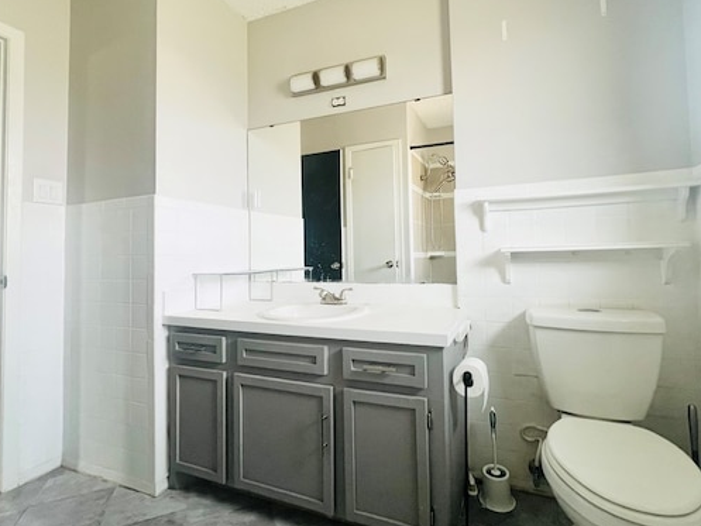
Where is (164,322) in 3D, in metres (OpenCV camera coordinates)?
(-0.85, 0.27, 1.75)

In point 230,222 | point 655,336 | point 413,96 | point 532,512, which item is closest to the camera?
point 655,336

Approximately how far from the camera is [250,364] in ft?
5.08

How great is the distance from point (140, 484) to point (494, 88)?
8.04ft

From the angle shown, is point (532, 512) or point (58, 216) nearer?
point (532, 512)

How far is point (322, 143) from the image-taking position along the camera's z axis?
208 centimetres

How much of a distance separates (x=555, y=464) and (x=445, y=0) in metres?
2.02

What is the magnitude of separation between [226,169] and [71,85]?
914 mm

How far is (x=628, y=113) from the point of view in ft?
4.63

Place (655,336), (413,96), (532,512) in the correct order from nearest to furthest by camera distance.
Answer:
(655,336), (532,512), (413,96)

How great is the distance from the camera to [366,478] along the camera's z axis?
135 cm

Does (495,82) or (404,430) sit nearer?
(404,430)

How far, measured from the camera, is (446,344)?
122cm

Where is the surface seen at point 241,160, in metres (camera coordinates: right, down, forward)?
(-0.65, -0.63, 2.21)

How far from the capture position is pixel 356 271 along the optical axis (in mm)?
2019

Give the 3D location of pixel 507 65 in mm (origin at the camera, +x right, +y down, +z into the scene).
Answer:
(723, -912, 1594)

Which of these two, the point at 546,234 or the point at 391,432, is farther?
the point at 546,234

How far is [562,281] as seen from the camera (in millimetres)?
1550

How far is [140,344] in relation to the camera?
5.80 ft

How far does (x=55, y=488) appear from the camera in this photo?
1.83 m

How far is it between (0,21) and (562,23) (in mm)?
2582

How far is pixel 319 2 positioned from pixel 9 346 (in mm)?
2362

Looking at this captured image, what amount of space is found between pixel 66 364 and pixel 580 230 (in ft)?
8.47
